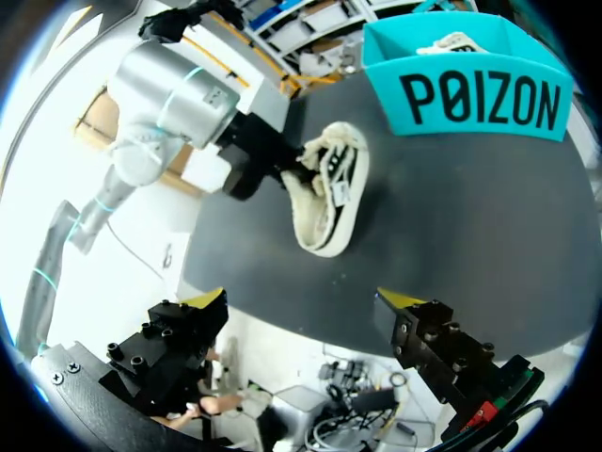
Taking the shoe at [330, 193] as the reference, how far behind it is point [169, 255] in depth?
94.2 centimetres.
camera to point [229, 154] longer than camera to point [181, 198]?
No.
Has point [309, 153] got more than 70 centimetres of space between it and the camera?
No.
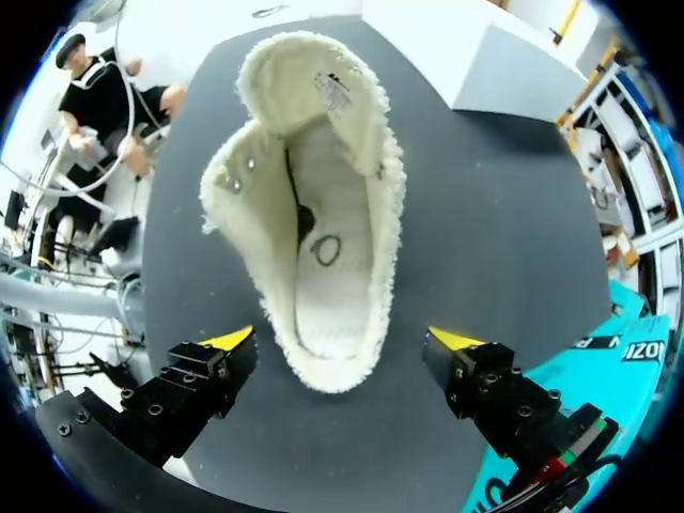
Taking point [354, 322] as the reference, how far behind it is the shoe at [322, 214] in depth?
2.5 centimetres.
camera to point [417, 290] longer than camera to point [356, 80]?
Yes.
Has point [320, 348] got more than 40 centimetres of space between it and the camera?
No.
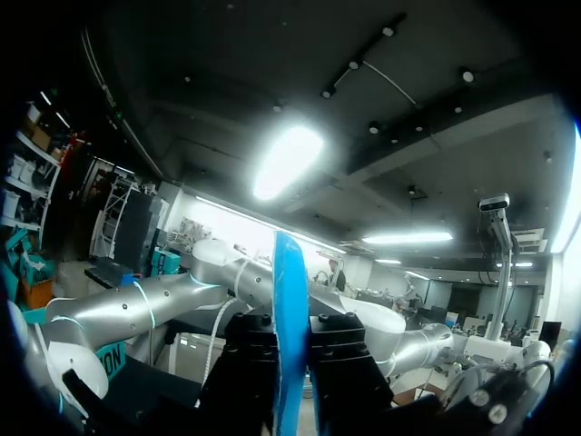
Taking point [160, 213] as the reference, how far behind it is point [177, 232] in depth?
326.1 centimetres.
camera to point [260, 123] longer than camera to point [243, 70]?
Yes.
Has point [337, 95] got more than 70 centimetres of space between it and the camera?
Yes.
